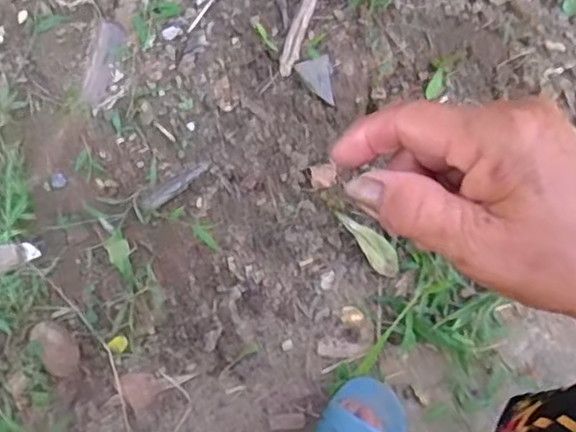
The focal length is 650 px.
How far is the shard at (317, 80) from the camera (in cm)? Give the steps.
Edges: (327, 55), (327, 104)
Physical size ≈ 5.1 cm
Apparent size = 104 - 55 = 49 px
Depth = focal length · physical size / apparent size = 650 · 5.1 / 49 = 67.7 cm
